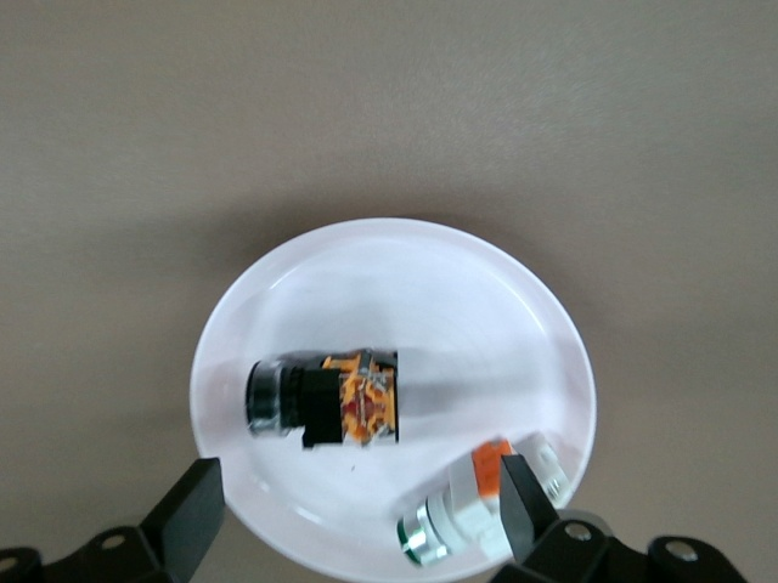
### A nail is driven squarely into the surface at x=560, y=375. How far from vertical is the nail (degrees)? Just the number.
22

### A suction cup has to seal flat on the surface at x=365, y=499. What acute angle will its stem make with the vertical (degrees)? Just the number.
3

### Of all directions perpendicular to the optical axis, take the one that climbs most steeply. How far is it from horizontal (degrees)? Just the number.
14

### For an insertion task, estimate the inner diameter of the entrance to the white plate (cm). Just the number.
17.7

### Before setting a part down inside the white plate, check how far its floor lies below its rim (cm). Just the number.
1.4

